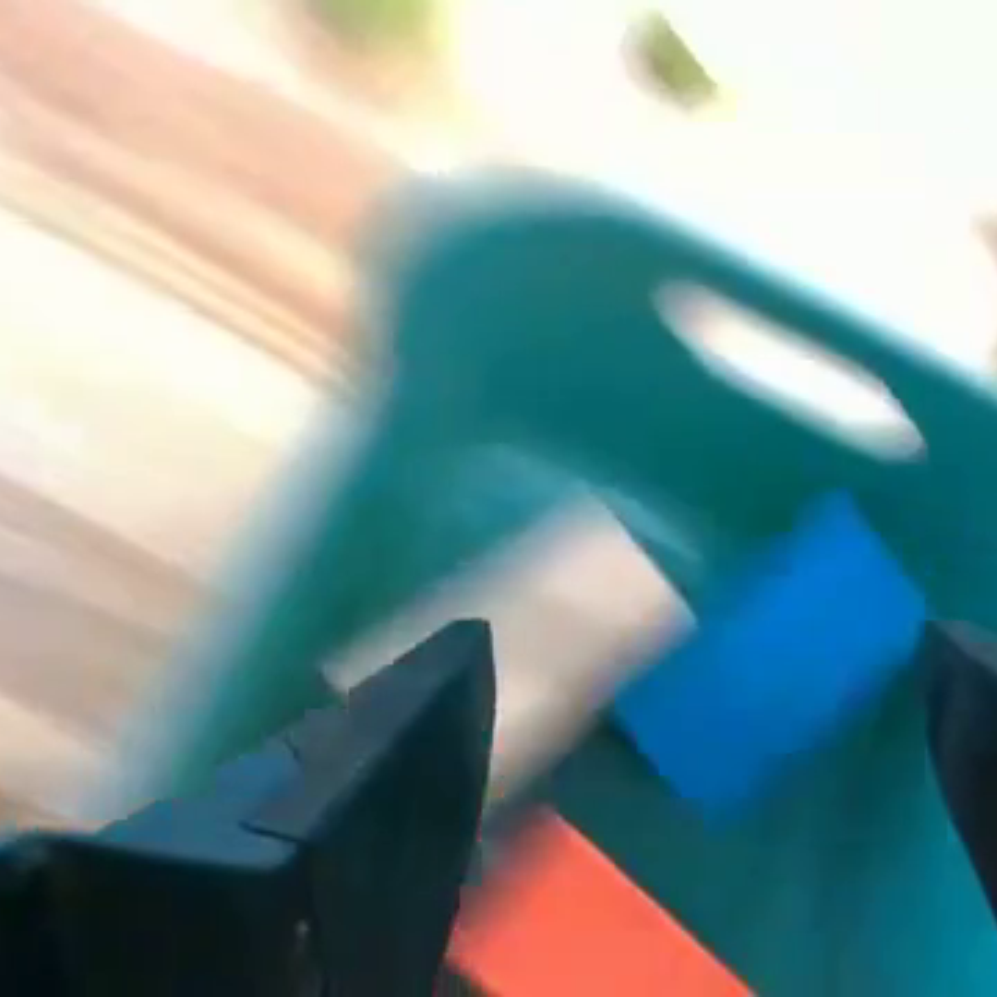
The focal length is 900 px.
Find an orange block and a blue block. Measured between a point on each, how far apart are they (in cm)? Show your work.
Orange block: pixel (563, 931), depth ~ 15.9 cm
Blue block: pixel (810, 632), depth ~ 18.8 cm
Difference across the image ~ 6.9 cm
Depth difference = 18.8 - 15.9 = 2.9 cm
Total distance = sqrt(difference across the image**2 + depth difference**2) = sqrt(6.9**2 + 2.9**2) = 7.5 cm
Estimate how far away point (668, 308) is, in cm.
16.4
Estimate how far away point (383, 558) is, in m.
0.194
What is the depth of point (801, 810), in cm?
20.1
